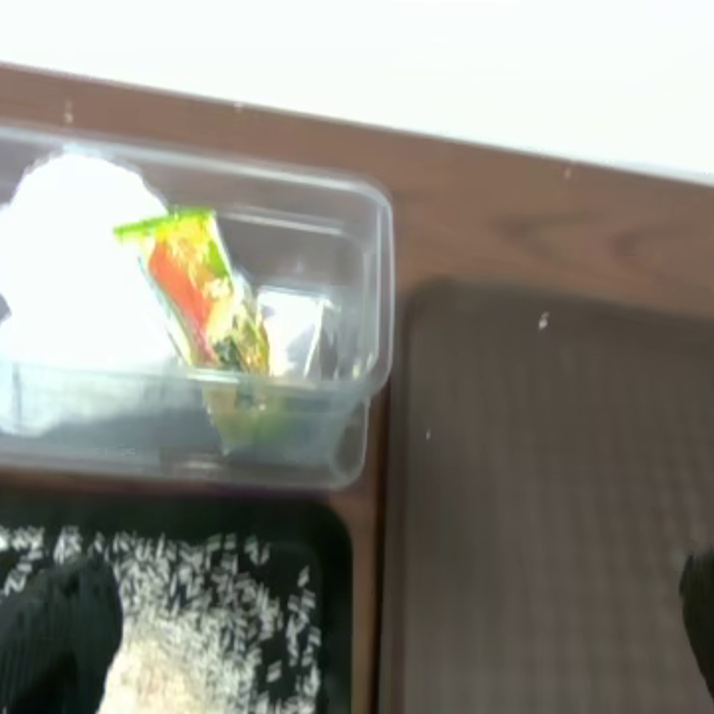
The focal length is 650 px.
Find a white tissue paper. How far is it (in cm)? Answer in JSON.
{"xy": [104, 365], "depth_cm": 26.5}
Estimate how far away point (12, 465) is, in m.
0.327
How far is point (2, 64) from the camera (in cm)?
50.1
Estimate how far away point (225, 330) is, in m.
0.362
